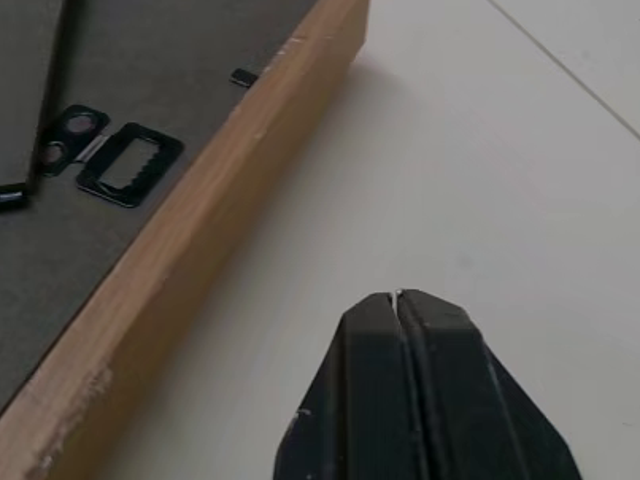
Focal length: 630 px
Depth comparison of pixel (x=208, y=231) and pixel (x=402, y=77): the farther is pixel (x=402, y=77).
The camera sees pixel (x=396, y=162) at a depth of 16.2 cm.
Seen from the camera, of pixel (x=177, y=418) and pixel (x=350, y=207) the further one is pixel (x=350, y=207).
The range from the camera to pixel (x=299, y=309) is 13.2 cm.
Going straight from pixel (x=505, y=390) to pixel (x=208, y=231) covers 7.2 cm.
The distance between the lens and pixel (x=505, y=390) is 6.8 cm.
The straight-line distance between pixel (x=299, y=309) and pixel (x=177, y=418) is 3.3 cm.
